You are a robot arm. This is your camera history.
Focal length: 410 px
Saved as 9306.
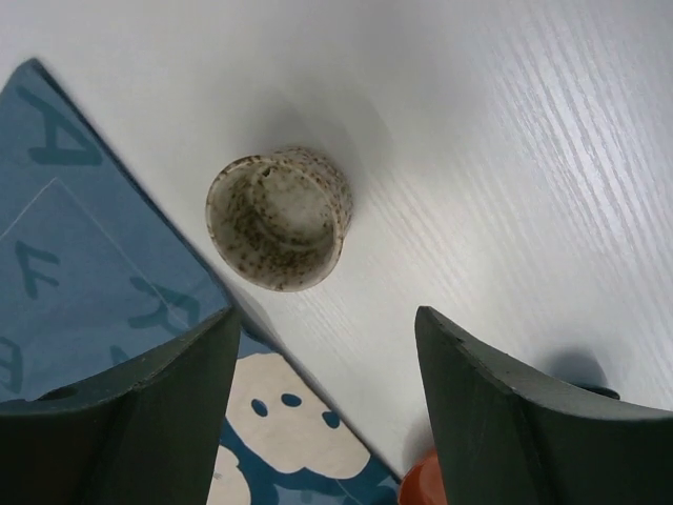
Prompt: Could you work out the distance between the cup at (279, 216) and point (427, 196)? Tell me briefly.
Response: The distance is about 8.3 centimeters.

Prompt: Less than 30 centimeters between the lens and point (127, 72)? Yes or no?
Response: Yes

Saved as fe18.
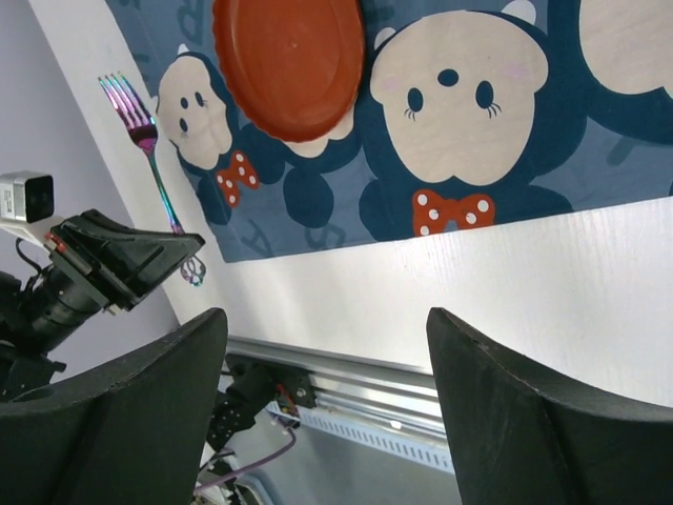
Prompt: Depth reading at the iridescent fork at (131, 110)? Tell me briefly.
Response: I'd say 36.6 centimeters.

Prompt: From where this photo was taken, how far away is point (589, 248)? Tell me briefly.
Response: Roughly 30.6 centimeters from the viewpoint.

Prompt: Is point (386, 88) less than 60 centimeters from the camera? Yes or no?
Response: Yes

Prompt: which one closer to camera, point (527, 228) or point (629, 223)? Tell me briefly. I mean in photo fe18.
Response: Point (629, 223) is closer to the camera.

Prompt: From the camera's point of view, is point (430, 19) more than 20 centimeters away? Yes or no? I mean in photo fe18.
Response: Yes

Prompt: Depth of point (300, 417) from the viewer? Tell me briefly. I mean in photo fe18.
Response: Around 66.8 centimeters.

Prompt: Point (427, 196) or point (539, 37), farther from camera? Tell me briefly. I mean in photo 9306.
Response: Point (427, 196) lies farther out.

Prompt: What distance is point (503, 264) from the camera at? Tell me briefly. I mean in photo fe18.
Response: Close to 35.4 centimeters.

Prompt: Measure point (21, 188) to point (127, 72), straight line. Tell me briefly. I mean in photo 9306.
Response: Estimated: 13.1 centimeters.

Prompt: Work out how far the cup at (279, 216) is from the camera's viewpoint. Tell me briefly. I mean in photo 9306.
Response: The camera is 23.5 centimeters from the cup at (279, 216).

